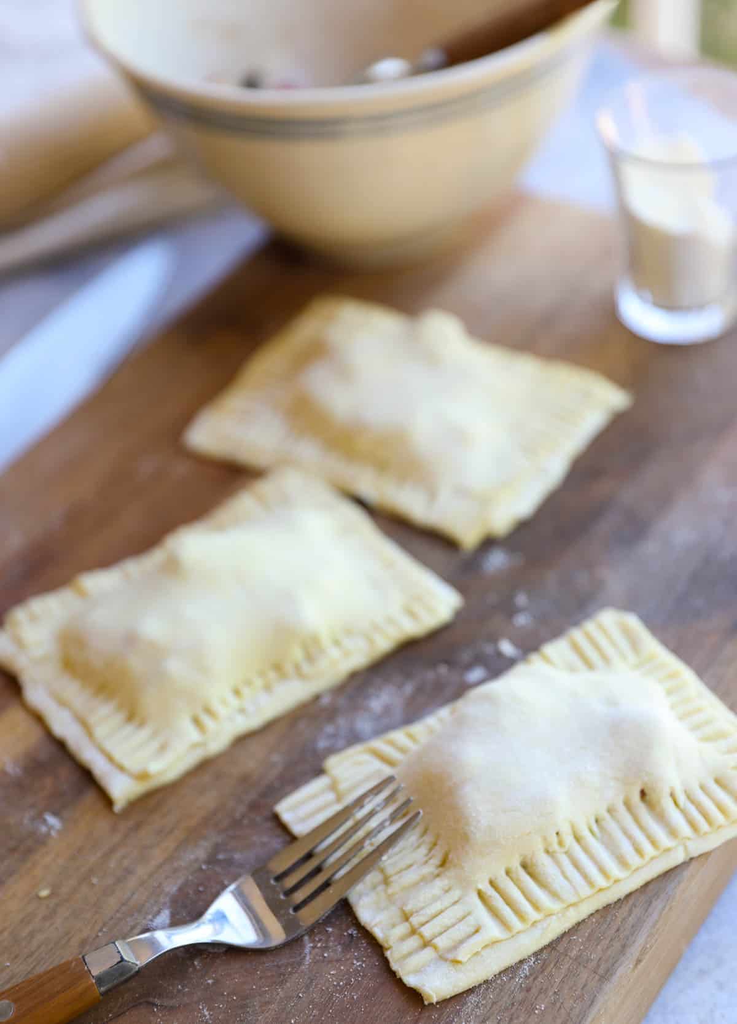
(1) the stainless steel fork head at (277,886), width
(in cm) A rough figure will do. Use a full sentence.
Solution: A grasp on the stainless steel fork head at (277,886) requires a jaw opening of about 2 cm.
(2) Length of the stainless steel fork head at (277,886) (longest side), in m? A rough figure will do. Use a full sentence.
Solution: Measured along its longest side, the stainless steel fork head at (277,886) is about 0.10 m.
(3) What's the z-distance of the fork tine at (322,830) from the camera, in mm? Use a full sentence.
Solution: From the lens, the fork tine at (322,830) is about 465 mm away.
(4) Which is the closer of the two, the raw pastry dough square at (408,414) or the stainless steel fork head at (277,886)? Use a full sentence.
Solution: The nearer to the camera, of the raw pastry dough square at (408,414) and the stainless steel fork head at (277,886), is the stainless steel fork head.
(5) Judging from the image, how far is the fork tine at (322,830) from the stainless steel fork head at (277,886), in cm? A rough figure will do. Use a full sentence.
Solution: In the real scene, the fork tine at (322,830) and the stainless steel fork head at (277,886) are separated by 2 cm, point to point.
